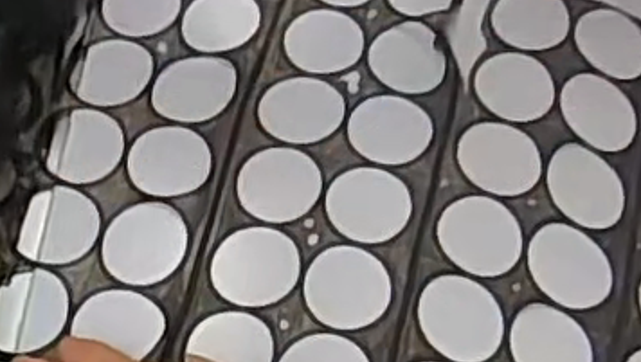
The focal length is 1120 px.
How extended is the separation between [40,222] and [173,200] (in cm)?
4.7

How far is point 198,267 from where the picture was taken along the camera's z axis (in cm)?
38.6

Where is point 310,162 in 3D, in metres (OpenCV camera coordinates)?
(-0.004, -0.006, 0.406)

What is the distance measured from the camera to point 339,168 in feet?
1.333

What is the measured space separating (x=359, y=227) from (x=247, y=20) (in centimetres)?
9.9

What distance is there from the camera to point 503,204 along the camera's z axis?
40.1 centimetres

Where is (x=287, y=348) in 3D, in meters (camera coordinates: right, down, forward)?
(-0.011, 0.056, 0.371)

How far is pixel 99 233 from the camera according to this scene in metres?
0.388

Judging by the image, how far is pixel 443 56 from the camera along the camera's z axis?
0.427 m

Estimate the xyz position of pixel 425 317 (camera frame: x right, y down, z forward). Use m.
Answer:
(0.036, 0.047, 0.379)

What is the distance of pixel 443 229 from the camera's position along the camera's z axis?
39.5 cm

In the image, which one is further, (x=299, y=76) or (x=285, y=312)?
(x=299, y=76)

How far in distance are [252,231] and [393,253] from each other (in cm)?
5.0

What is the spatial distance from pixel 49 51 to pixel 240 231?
0.105 meters

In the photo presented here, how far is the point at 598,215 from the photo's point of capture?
1.308ft

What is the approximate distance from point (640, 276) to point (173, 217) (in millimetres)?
164

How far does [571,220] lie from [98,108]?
0.178m

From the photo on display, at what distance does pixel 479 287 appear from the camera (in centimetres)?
38.4

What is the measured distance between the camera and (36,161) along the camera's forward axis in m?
0.404
